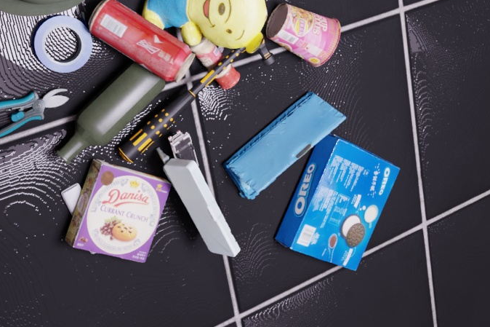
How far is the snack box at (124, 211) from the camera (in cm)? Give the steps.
Edges: (129, 168), (104, 254)
Real size ≈ 15.3 cm
Size in pixels = sqrt((129 - 104)^2 + (254 - 168)^2) = 90 px
Focal length ≈ 670 px
Distance = focal length * real size / size in pixels = 670 * 15.3 / 90 = 113.9 cm
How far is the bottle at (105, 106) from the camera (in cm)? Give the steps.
Edges: (62, 159), (151, 72)
Real size ≈ 20.3 cm
Size in pixels = sqrt((151 - 62)^2 + (159 - 72)^2) = 124 px
Distance = focal length * real size / size in pixels = 670 * 20.3 / 124 = 109.7 cm
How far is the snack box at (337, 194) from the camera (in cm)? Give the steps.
Edges: (360, 147), (313, 258)
Real size ≈ 24.3 cm
Size in pixels = sqrt((360 - 313)^2 + (258 - 147)^2) = 121 px
Distance = focal length * real size / size in pixels = 670 * 24.3 / 121 = 134.6 cm
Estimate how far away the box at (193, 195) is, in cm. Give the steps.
Edges: (159, 148), (220, 254)
Real size ≈ 21.2 cm
Size in pixels = sqrt((220 - 159)^2 + (254 - 148)^2) = 122 px
Distance = focal length * real size / size in pixels = 670 * 21.2 / 122 = 116.4 cm
